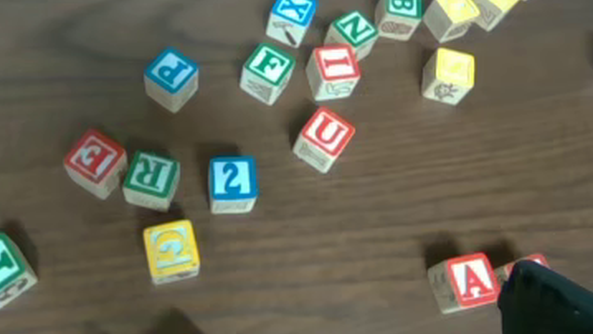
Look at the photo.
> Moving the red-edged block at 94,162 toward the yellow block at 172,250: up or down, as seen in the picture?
Down.
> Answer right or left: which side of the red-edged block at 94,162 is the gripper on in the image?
Right.
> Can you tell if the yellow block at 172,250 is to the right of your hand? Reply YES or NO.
NO.
